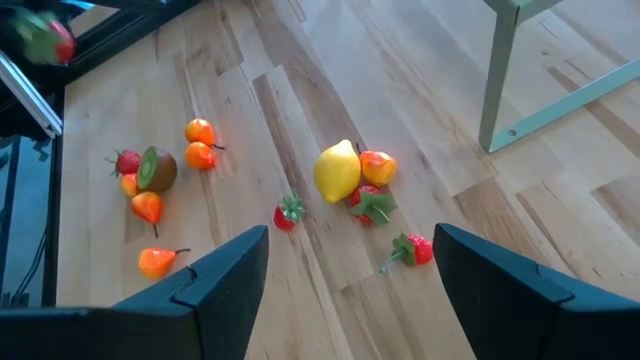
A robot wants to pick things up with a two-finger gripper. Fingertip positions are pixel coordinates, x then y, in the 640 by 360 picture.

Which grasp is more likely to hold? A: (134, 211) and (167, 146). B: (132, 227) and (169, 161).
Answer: A

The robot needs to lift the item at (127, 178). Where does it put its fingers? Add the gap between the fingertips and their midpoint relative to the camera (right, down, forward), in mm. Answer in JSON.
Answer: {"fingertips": [[138, 221], [171, 152]], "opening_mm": 90, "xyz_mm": [-203, 8, 382]}

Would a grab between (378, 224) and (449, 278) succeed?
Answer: No

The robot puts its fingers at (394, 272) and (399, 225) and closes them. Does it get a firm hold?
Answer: No

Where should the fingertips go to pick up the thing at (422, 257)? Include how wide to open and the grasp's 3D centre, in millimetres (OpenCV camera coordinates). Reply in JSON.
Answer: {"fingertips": [[374, 239], [451, 260]], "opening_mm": 65, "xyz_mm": [71, 58, 270]}

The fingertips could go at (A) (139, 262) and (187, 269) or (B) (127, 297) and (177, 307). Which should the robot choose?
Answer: A

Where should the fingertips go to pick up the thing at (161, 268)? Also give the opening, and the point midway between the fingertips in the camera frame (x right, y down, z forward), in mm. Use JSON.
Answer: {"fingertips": [[154, 289], [170, 241]], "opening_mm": 51, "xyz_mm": [-172, 90, 338]}

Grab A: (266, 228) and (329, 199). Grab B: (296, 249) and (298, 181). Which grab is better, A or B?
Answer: B

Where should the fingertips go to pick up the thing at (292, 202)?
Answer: [[269, 220], [309, 208]]

